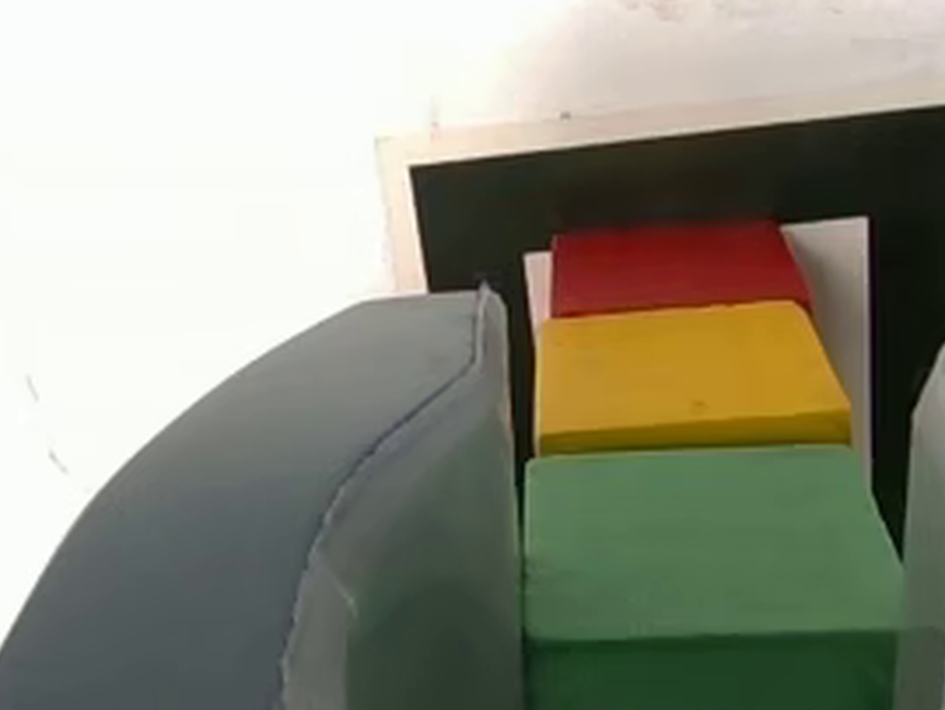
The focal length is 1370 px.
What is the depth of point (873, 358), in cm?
25.2
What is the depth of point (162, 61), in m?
0.232
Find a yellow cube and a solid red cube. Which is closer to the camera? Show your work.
Yellow cube: pixel (768, 368), depth ≈ 18.2 cm
Solid red cube: pixel (628, 271), depth ≈ 22.2 cm
Compare the depths: 18.2 < 22.2
Closer to the camera: yellow cube
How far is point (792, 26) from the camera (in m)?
0.227
